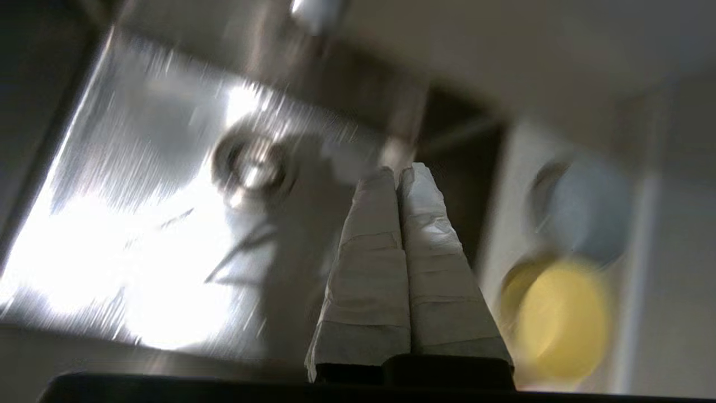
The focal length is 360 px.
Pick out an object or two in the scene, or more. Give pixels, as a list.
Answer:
- sink [140,223]
- yellow-green bowl [561,319]
- pale blue-white bowl [587,215]

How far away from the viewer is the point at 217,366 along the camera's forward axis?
48.2cm

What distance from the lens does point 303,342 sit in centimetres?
52.2
